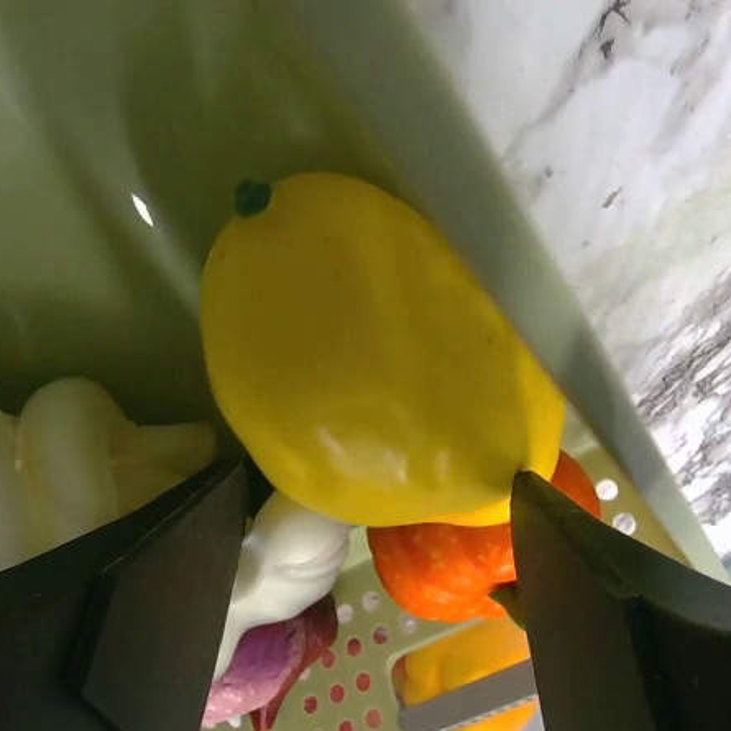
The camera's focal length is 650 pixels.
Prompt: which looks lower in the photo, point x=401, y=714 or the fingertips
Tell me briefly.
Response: In the photo, point x=401, y=714 appears lower than the fingertips.

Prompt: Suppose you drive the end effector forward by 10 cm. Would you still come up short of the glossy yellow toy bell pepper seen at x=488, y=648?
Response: No

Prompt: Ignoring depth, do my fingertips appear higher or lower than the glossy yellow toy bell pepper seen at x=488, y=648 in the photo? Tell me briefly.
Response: In the photo, the fingertips appear higher than the glossy yellow toy bell pepper seen at x=488, y=648.

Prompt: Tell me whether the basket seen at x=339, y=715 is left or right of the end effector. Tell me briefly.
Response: Left, as far as I can tell.

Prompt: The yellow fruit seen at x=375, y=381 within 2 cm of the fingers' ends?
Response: No

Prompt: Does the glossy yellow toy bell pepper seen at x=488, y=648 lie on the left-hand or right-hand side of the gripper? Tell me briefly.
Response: Confirmed: right.

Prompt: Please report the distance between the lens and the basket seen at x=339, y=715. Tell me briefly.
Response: It's roughly 27 cm from the lens.

